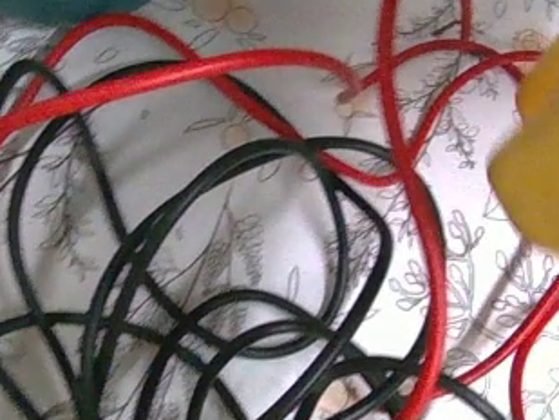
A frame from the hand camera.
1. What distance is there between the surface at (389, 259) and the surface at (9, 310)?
Best guess: 3.7 inches.
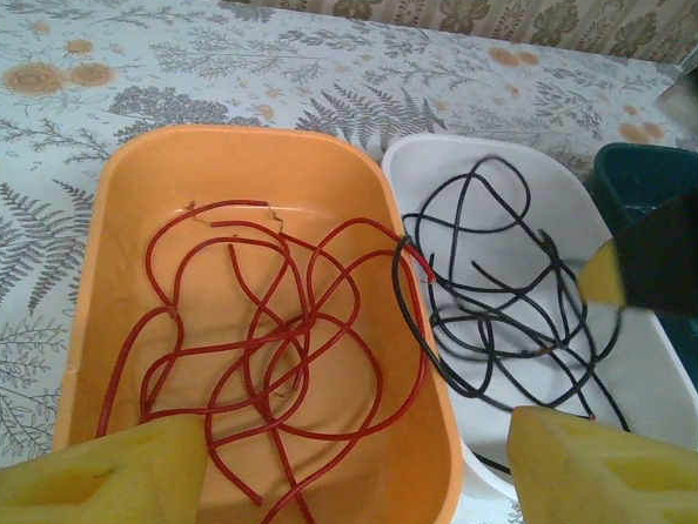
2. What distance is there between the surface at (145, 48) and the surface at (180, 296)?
Best guess: 10.3 inches.
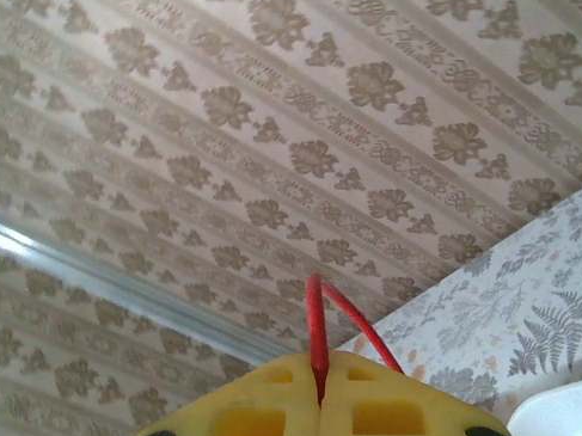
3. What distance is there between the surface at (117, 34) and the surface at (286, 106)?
Best guess: 8.8 inches.
